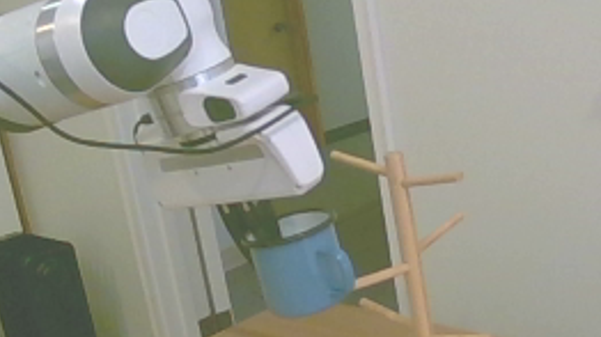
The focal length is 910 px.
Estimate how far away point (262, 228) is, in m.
0.851
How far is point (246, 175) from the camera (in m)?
0.815
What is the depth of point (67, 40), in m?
0.677
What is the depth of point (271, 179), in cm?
80.2
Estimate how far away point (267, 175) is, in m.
0.802
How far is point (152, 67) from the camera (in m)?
0.705
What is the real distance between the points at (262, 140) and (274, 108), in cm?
3.0
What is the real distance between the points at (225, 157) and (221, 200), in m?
0.057
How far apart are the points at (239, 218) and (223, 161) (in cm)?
6.5
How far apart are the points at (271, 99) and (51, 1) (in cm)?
18.7
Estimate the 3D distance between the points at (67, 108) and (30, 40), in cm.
6.0
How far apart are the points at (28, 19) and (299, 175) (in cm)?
24.4
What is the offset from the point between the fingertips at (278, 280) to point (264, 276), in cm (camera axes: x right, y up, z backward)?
-1.2, 0.5, 1.0
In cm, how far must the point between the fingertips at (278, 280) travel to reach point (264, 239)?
5.5
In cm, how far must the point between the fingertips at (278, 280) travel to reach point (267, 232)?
5.9
